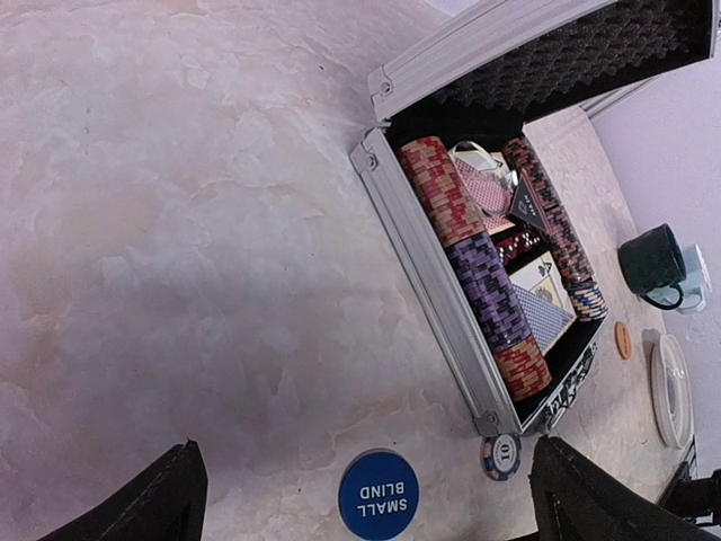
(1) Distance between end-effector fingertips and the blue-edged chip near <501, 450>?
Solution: 19 cm
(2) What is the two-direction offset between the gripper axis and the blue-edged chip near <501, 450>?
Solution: right 9 cm / down 13 cm
